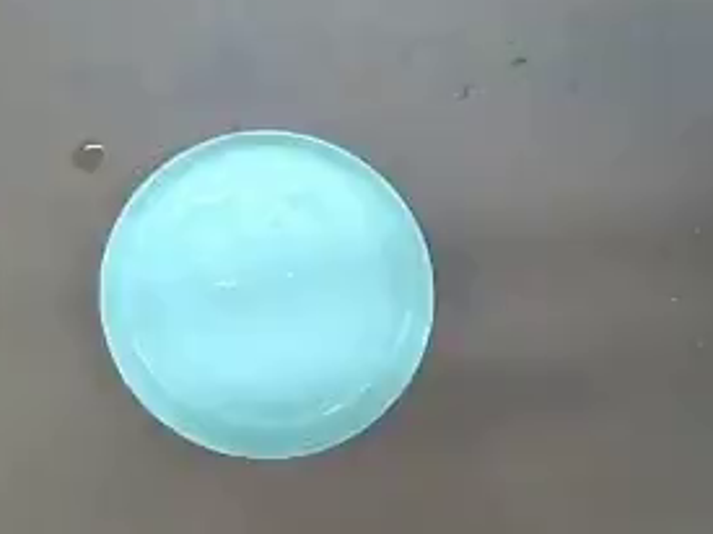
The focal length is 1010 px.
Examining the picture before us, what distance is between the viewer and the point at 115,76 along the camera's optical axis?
0.55 meters

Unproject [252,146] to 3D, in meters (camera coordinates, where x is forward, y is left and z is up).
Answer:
(0.547, 0.057, 0.065)

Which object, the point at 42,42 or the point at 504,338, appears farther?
the point at 504,338

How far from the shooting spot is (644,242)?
575 millimetres

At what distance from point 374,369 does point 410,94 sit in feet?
0.51

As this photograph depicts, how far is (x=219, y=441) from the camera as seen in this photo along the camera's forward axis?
567mm

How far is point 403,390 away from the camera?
0.58 meters

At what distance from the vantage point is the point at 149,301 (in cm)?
56.3

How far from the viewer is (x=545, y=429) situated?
589 millimetres

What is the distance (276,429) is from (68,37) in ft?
0.81

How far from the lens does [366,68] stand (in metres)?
0.55

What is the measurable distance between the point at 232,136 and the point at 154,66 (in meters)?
0.06

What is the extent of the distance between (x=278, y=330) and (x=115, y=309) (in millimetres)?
92

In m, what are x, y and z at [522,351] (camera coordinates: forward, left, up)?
(0.581, -0.095, -0.049)

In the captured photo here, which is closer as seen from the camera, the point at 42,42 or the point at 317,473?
the point at 42,42

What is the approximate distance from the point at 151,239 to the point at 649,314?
0.937ft

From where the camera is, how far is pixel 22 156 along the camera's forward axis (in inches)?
21.75

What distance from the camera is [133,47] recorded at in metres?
0.55

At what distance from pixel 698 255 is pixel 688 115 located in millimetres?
79

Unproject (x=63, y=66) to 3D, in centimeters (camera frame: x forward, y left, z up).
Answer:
(54.6, 16.0, 10.9)
